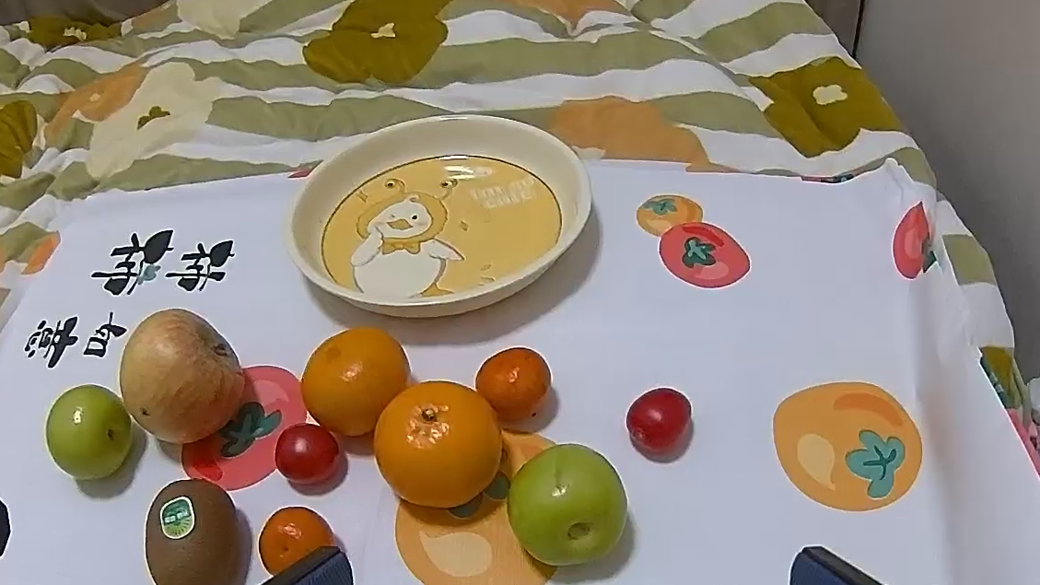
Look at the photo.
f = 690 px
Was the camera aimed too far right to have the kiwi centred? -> Yes.
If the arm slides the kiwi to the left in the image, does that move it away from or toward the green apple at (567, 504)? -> Away from.
